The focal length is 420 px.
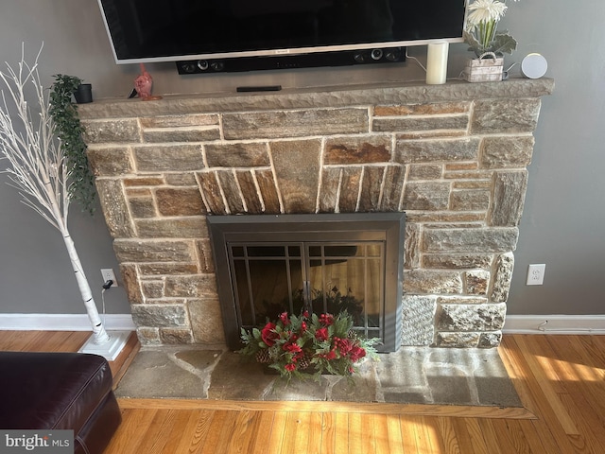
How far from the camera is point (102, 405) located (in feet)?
5.63

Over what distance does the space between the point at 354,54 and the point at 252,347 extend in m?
1.42

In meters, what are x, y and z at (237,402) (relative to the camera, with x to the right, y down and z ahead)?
(-0.30, 0.81, 1.95)

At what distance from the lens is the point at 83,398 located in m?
1.53

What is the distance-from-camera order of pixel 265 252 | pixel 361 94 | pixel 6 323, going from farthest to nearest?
pixel 6 323
pixel 265 252
pixel 361 94

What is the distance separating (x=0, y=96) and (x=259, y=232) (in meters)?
1.39

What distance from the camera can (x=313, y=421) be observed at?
1.83 meters

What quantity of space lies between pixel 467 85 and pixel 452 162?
309 millimetres

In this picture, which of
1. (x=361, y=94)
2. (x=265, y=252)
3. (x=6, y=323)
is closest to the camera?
(x=361, y=94)

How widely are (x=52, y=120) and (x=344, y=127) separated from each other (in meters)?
1.34

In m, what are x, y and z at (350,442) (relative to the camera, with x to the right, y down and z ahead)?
(0.19, 0.88, 1.72)

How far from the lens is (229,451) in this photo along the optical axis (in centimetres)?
172

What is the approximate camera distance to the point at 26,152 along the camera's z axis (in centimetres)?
202

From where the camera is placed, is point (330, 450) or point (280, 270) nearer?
point (330, 450)

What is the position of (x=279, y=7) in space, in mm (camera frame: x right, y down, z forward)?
(-90, -851, 1640)

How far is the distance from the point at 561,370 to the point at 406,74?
1.56 metres

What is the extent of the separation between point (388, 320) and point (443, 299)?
282mm

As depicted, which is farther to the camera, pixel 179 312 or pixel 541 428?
pixel 179 312

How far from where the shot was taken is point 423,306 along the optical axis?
2.07 meters

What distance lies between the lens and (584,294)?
216 cm

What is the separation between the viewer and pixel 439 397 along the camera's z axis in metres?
1.89

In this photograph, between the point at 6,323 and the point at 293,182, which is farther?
the point at 6,323

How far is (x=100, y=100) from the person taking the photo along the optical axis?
74.8 inches
